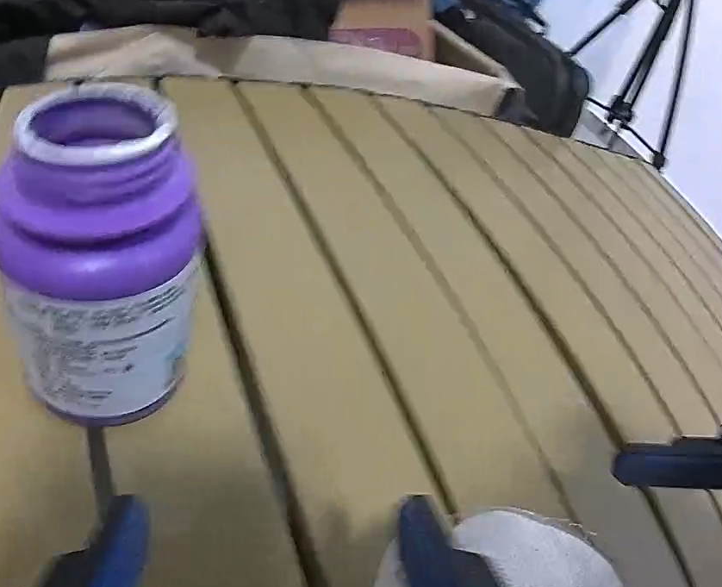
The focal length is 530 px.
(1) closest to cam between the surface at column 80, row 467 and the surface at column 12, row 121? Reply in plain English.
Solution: The nearer to the camera, of the surface at column 80, row 467 and the surface at column 12, row 121, is the surface at column 80, row 467.
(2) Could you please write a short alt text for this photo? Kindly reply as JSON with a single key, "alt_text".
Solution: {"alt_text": "An open purple container with a white label on a slatted tan table, with gripper fingers at the edge of the view"}
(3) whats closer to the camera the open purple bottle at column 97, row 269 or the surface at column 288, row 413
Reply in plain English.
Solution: Weighing the open purple bottle at column 97, row 269 against the surface at column 288, row 413 for camera distance, the nearer is the open purple bottle at column 97, row 269.
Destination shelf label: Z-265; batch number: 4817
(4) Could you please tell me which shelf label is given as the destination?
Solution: The destination shelf label is Z-265.
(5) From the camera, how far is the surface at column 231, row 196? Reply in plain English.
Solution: In this image, the depth of the surface at column 231, row 196 is roughly 27.6 centimetres.
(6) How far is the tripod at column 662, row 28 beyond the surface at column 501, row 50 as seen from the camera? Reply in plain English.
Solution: The difference in camera distance, the tripod at column 662, row 28 minus the surface at column 501, row 50, is 30.4 centimetres.
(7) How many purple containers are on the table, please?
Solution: Just one
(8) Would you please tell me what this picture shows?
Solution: The picture shows a slatted tan surface with an open, lidless purple container on it, dark gripper fingers in the foreground, and a box, a black bag and tripod legs in the background.
